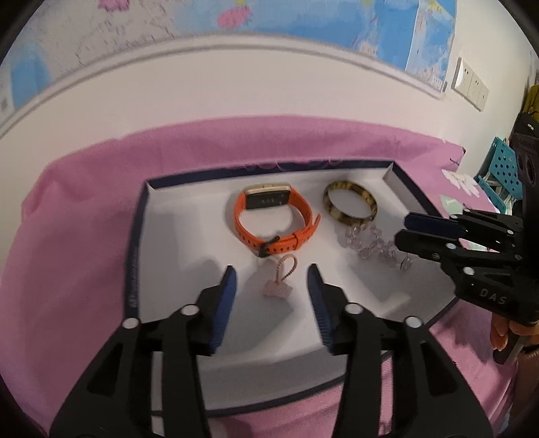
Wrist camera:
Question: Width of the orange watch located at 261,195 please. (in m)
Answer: Around 0.067 metres

